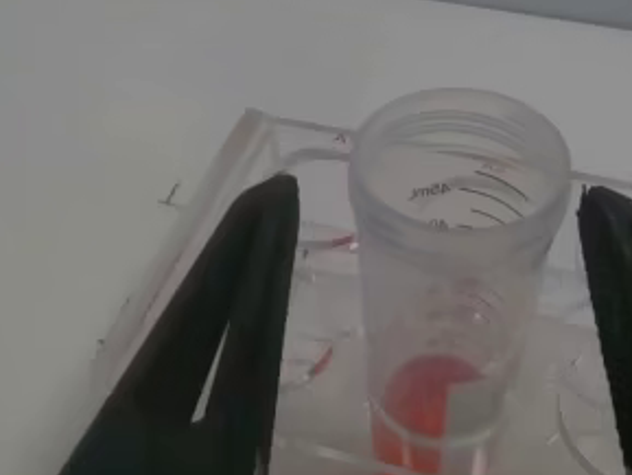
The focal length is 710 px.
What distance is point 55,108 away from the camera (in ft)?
1.00

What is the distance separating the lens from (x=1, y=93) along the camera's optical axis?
1.029 feet

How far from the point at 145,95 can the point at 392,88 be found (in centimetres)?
10.4

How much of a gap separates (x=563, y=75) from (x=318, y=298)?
6.24 inches

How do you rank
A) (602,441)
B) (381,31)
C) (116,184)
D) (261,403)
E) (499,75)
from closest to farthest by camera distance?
1. (261,403)
2. (602,441)
3. (116,184)
4. (499,75)
5. (381,31)

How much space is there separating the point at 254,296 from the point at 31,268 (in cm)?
16.5

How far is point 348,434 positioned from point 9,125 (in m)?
0.20

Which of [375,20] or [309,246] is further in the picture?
[375,20]

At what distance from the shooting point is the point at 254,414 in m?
0.09

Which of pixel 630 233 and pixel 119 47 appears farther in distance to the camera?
pixel 119 47

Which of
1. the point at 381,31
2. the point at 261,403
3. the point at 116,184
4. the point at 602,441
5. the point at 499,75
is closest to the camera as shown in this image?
the point at 261,403

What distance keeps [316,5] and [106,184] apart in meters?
0.14

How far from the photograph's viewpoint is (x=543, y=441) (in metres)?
0.19

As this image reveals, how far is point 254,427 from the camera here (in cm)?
9.1

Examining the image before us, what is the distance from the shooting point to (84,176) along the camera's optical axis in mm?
276

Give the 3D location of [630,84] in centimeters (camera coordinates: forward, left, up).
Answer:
(29.3, -13.5, 6.6)

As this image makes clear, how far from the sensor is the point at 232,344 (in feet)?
0.33

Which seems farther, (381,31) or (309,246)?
(381,31)

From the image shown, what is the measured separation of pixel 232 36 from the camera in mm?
333

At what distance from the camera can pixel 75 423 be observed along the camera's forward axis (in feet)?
0.68

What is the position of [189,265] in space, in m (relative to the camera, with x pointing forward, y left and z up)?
(0.247, 0.042, -0.010)

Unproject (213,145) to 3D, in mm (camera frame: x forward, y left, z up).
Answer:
(283, 39, 36)
